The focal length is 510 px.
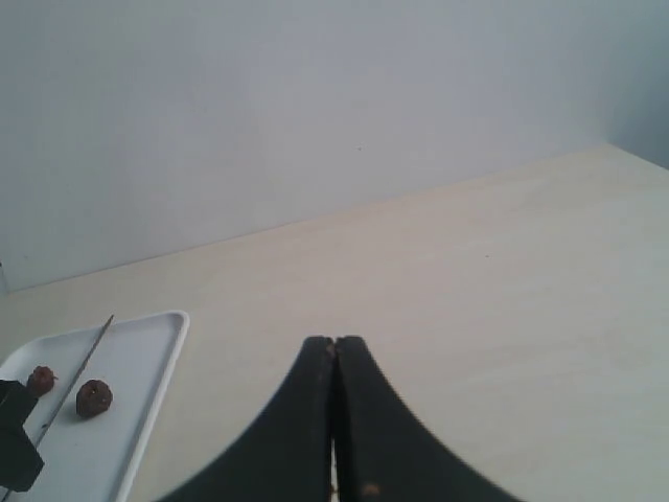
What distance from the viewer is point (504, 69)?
0.631 m

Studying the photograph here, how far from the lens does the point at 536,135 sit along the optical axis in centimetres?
67.6

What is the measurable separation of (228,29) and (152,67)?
0.322 ft

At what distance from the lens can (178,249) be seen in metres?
0.703

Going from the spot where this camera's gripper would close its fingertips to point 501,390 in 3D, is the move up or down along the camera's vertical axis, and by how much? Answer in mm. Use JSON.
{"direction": "down", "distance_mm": 81}

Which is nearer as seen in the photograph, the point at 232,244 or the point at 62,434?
the point at 62,434

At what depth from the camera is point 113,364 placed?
492 mm

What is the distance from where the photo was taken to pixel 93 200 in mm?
663

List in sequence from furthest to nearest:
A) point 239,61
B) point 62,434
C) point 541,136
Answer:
point 541,136
point 239,61
point 62,434

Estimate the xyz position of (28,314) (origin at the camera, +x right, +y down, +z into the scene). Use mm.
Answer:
(-370, 103, 634)

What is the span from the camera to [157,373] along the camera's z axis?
464 mm

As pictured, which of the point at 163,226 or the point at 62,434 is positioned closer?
the point at 62,434

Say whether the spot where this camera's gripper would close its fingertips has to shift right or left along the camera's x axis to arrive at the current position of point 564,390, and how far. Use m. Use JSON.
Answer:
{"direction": "right", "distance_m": 0.158}

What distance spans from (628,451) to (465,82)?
1.490 feet

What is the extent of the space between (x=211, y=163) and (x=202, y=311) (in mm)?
202

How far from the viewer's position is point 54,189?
65.2 cm

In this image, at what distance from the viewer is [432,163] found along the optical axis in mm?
681

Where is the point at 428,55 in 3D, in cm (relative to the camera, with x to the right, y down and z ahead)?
(11.3, -20.7, 61.6)

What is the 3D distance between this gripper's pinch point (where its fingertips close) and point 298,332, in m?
0.361

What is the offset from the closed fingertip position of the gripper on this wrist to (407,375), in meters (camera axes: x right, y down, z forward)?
(0.058, 0.080, 0.275)

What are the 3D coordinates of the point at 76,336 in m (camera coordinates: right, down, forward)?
(-0.270, 0.112, 0.549)

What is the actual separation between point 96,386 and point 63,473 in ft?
0.224

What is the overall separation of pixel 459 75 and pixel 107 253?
1.680 feet

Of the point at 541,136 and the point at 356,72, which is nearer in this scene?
the point at 356,72

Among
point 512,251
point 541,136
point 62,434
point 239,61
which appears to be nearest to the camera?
point 62,434

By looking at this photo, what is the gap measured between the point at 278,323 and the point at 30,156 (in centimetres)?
38.6

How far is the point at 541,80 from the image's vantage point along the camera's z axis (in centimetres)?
64.2
